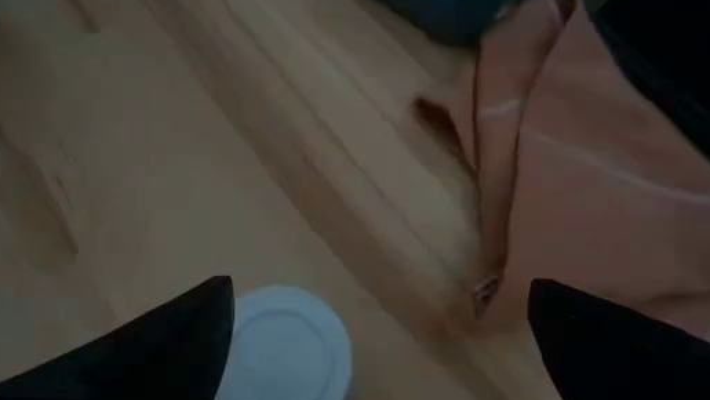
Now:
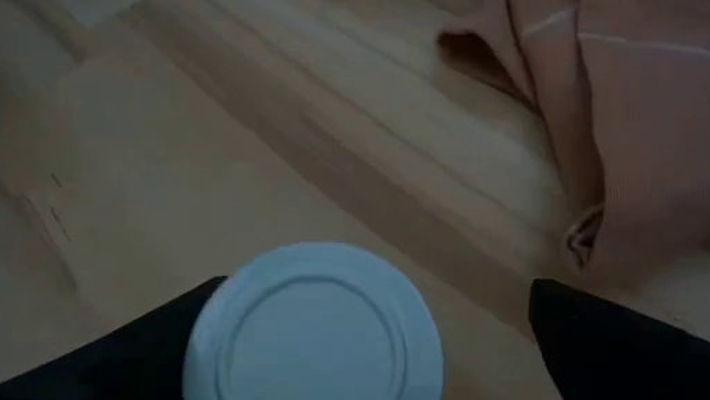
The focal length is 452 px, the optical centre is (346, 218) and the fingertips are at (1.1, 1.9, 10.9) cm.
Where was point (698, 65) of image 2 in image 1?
[595, 175]
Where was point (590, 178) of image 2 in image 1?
[499, 250]
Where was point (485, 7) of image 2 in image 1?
[458, 82]
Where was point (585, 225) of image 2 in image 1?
[486, 287]
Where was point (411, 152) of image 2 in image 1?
[373, 190]
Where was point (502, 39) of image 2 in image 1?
[464, 115]
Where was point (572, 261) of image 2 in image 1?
[472, 311]
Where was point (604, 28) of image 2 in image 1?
[540, 126]
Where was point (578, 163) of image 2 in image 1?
[494, 236]
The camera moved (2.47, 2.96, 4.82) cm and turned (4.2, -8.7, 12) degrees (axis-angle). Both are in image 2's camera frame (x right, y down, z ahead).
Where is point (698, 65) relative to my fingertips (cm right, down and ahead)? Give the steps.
In image 1: (595, 175)
Lens distortion: small
Corrected for the turn = (595, 175) rotated by (-4.2, 8.7, -12) degrees = (677, 142)
Shift in y = 142 − 65 = 77 px
Pixels from centre = 142 − 218 = -76 px
Depth = (focal length × move down − pixels from centre × move ahead) ÷ shift = (452 × 2.96 − (-76) × 4.82) ÷ 77 = (1337.92 − (-366.32)) ÷ 77 = 1704.24 ÷ 77 = 22.1 cm
Right of the camera ≈ 17.4 cm
Down from the camera ≈ -7.6 cm
Offset = (right, down, depth) − fingertips = (17.4, -7.6, 22.1) − (1.1, 1.9, 10.9) = (16.3, -9.5, 11.2) cm
Would closing now pinch that exact spot? no
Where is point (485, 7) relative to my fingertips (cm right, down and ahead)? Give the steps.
In image 1: (458, 82)
Lens distortion: small
Corrected for the turn = (458, 82) rotated by (-4.2, 8.7, -12) degrees = (502, 84)
Shift in y = 84 − 7 = 77 px
Pixels from centre = 84 − 218 = -134 px
Depth = (focal length × move down − pixels from centre × move ahead) ÷ shift = (452 × 2.96 − (-134) × 4.82) ÷ 77 = (1337.92 − (-645.88)) ÷ 77 = 1983.8 ÷ 77 = 25.8 cm
Right of the camera ≈ 8.0 cm
Down from the camera ≈ -12.2 cm
Offset = (right, down, depth) − fingertips = (8.0, -12.2, 25.8) − (1.1, 1.9, 10.9) = (6.9, -14.1, 14.9) cm
Would closing now pinch that exact spot? no
